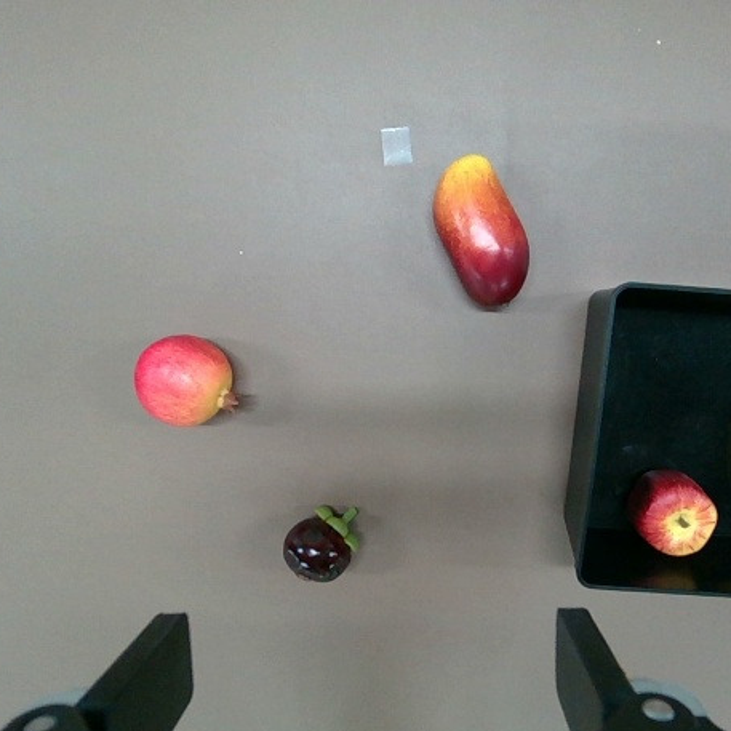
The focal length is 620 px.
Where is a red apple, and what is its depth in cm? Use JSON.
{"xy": [672, 512], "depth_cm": 51.7}
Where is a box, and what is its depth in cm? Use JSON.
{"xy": [683, 363], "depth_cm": 55.5}
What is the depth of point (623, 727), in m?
0.101
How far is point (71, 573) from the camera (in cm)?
60.9
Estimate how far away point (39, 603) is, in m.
0.617
